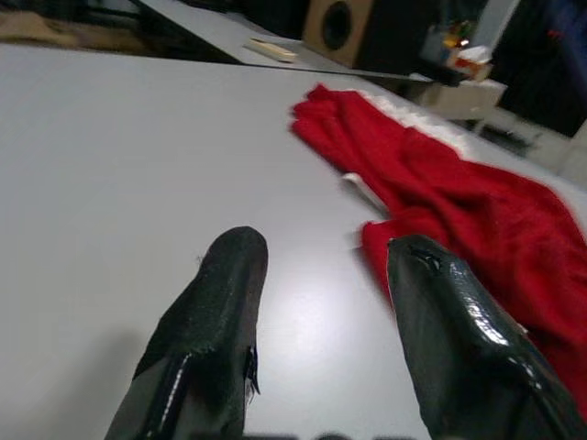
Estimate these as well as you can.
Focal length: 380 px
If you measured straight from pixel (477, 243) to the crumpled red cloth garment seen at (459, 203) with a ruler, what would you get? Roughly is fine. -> 6 centimeters.
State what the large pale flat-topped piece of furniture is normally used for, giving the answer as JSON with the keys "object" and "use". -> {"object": "table", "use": "holding things on a flat surface for work"}
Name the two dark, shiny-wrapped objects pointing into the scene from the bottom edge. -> Gripper fingers
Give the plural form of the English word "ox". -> Oxen
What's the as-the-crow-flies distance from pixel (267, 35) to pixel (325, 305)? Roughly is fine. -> 89 centimeters.
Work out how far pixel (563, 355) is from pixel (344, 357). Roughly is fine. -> 13 centimeters.
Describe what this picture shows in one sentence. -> Two dark gripper fingers hover over a pale table with a crumpled red cloth lying on the right, and a wooden box with a round dark opening stands in the background.
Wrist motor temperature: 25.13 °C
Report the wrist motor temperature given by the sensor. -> 25.13 °C
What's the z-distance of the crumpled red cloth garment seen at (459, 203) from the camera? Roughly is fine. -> 32 centimeters.
